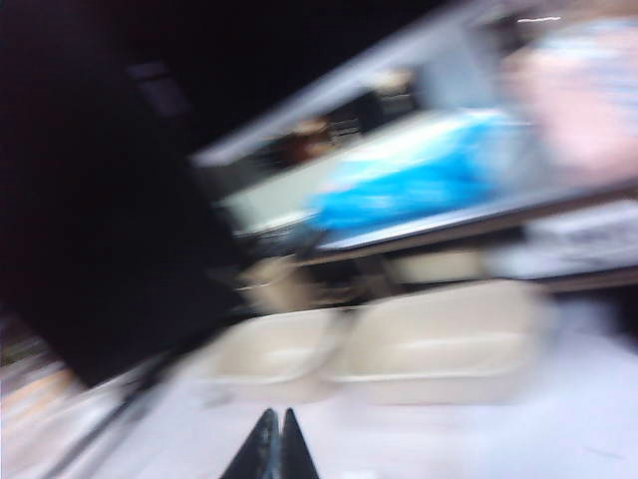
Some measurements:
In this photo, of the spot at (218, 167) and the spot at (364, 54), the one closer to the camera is the spot at (364, 54).
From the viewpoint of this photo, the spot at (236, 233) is 0.625 m away.
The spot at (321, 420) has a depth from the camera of 0.437 m.
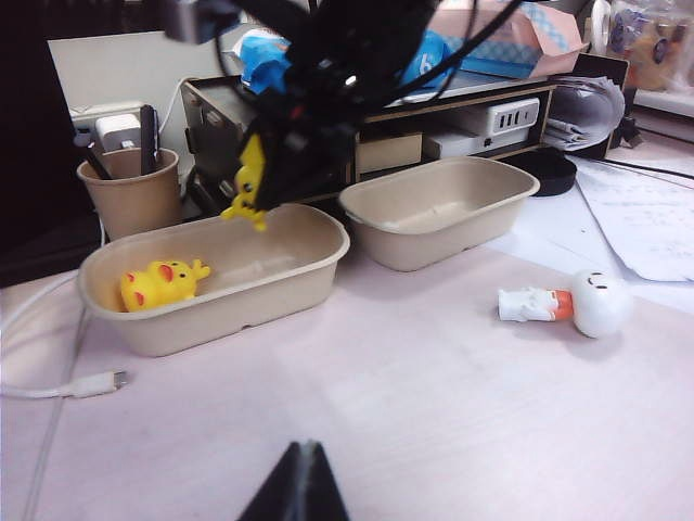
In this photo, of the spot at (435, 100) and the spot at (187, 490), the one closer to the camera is the spot at (187, 490).
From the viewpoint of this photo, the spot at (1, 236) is 0.350 m away.
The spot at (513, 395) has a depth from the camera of 0.295 m.
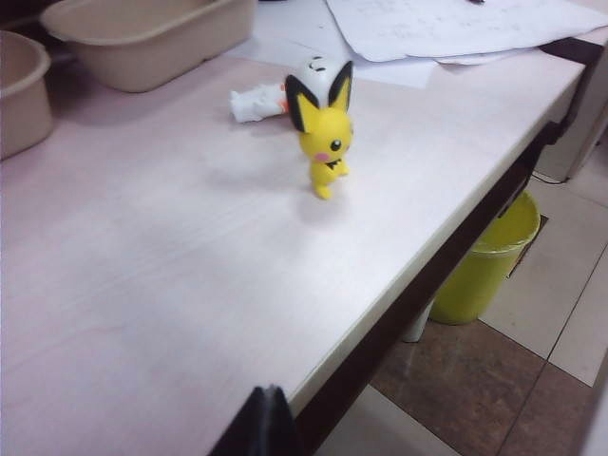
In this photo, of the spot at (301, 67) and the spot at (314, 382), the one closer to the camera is the spot at (314, 382).
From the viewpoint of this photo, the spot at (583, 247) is 1.140 m away.
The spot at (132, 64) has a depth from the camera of 0.315 m.
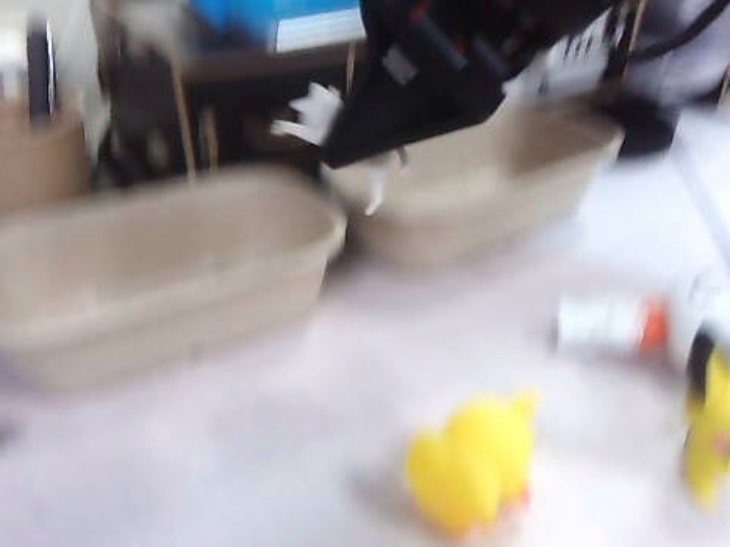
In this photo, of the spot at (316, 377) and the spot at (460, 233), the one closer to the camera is the spot at (316, 377).
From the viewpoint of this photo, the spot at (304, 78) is 0.413 m away.
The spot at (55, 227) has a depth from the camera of 0.368 m.
